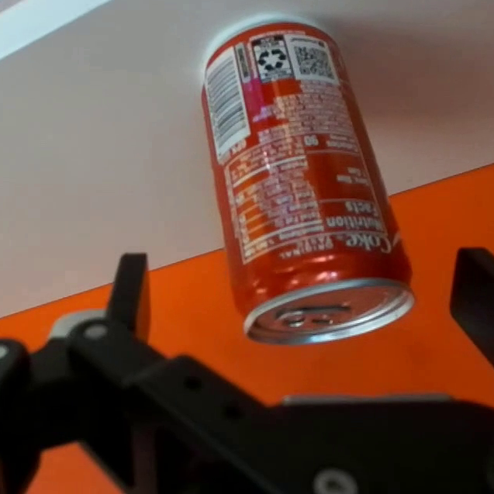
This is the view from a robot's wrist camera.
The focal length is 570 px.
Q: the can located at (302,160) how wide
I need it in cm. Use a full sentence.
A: The real-world width of the can located at (302,160) is close to 5.2 cm.
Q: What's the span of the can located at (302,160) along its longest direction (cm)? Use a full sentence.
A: End to end, the can located at (302,160) spans about 11.3 cm.
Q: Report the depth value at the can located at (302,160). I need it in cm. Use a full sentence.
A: In camera coordinates, the can located at (302,160) has a depth of 17.0 cm.
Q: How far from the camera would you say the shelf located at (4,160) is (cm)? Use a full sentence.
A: The shelf located at (4,160) sits 26.4 cm from the camera.
